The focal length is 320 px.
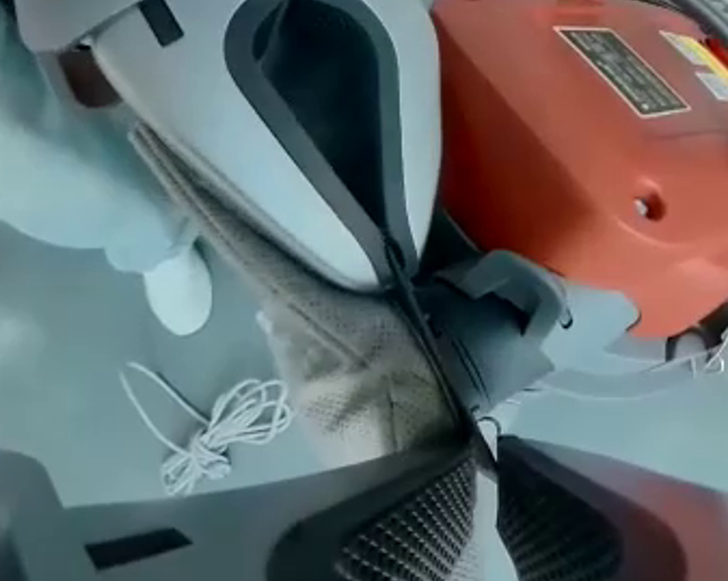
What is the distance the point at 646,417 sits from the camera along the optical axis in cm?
36.6

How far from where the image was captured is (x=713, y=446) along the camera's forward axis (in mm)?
315

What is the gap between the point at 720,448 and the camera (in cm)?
30.9

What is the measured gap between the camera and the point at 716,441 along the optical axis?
0.316 meters

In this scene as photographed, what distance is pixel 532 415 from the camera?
413mm

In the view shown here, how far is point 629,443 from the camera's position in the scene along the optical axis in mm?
364

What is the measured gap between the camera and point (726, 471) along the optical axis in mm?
293

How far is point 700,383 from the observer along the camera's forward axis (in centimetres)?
35.2

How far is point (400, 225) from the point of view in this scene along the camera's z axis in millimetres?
105
